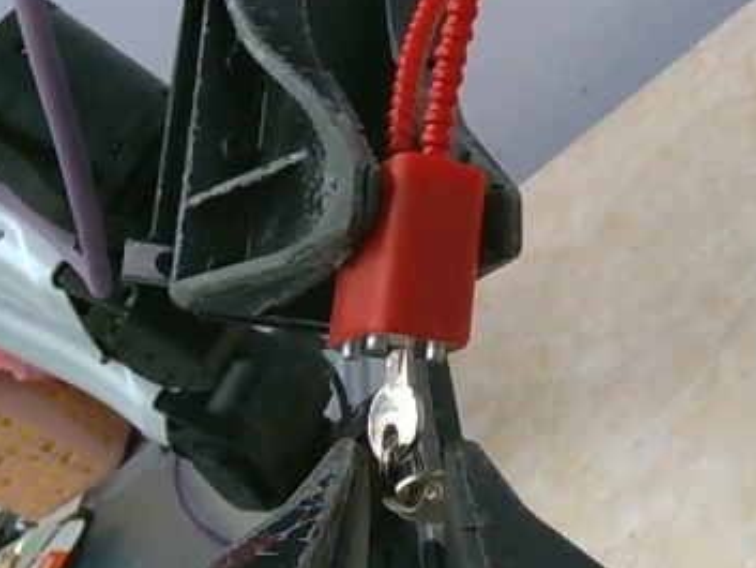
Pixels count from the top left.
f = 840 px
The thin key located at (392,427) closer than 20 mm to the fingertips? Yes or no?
Yes

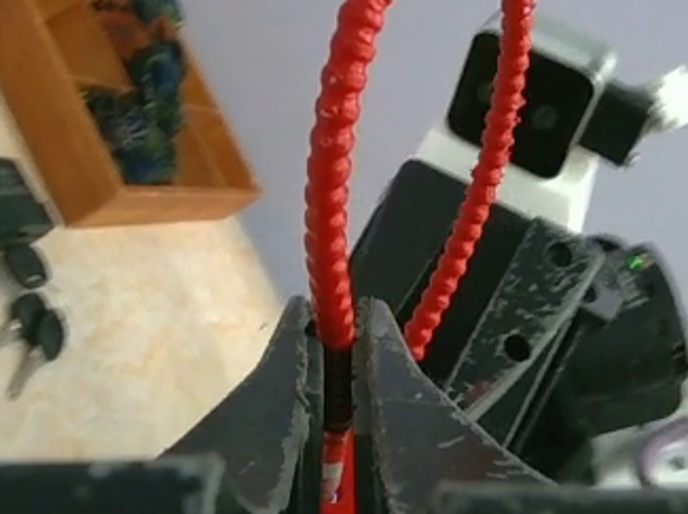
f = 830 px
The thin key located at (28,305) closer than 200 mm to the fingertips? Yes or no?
No

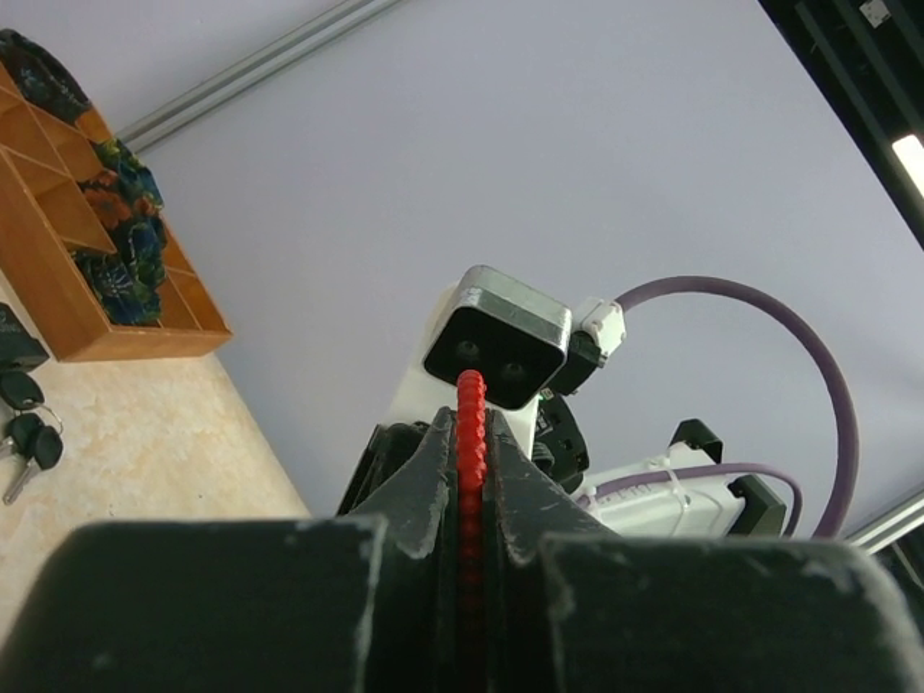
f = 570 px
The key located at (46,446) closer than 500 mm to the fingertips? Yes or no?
Yes

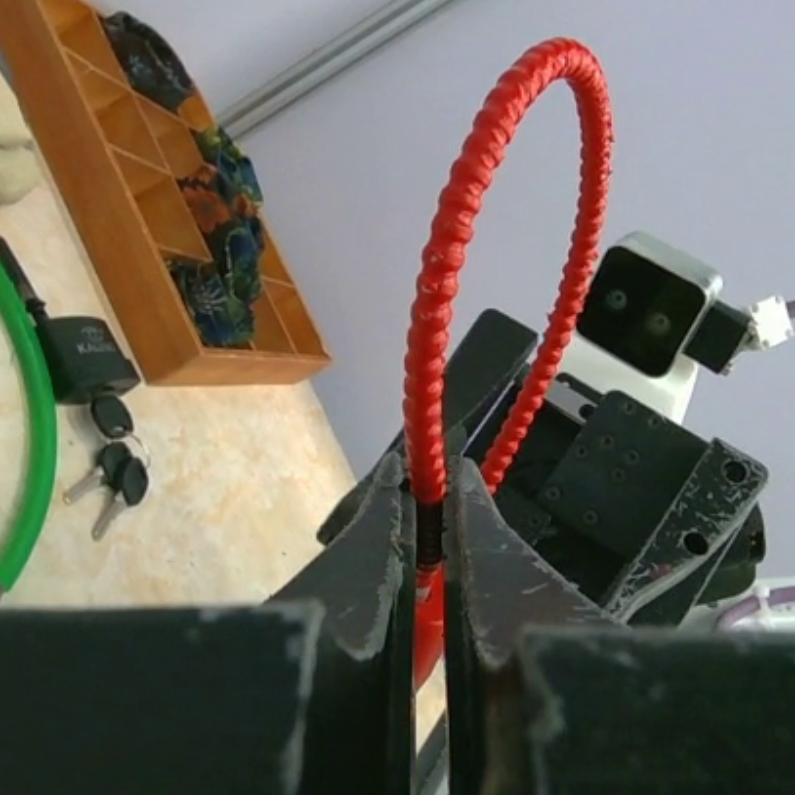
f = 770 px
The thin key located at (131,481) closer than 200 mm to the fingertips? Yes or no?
No

